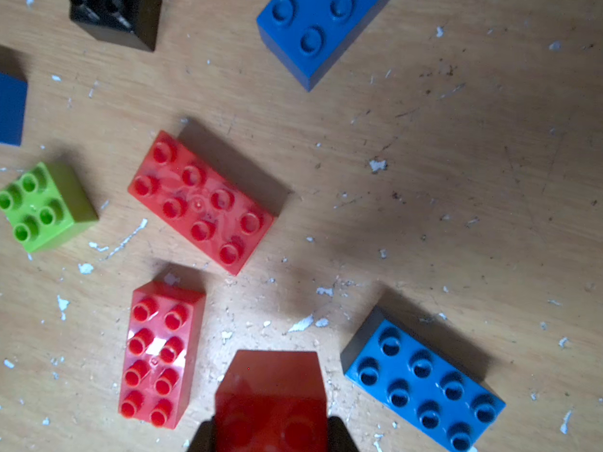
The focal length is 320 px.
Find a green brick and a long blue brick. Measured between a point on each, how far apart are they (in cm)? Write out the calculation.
Green brick: at (44, 204), depth ≈ 15.7 cm
Long blue brick: at (394, 367), depth ≈ 14.5 cm
Gap in the image plane ≈ 17.9 cm
Depth gap = 15.7 − 14.5 = 1.2 cm
Straight-line distance = √(gap in the image plane² + depth gap²) = √(17.9² + 1.2²) = 17.9 cm
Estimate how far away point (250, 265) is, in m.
0.166
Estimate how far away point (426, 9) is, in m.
0.140
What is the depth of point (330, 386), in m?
0.170
